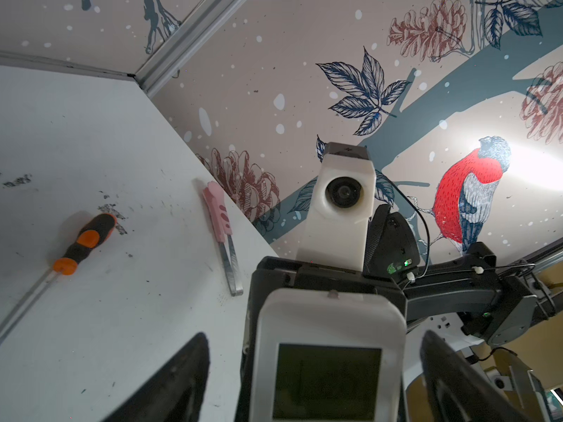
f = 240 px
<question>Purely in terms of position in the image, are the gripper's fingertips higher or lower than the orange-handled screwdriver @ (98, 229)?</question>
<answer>Lower.</answer>
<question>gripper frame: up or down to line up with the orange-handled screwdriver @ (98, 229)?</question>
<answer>Down.</answer>
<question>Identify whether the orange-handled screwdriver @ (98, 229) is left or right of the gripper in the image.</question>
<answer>Left.</answer>
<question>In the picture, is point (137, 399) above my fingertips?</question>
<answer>No.</answer>
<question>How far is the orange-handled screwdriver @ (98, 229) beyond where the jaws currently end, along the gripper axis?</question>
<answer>0.179 meters.</answer>
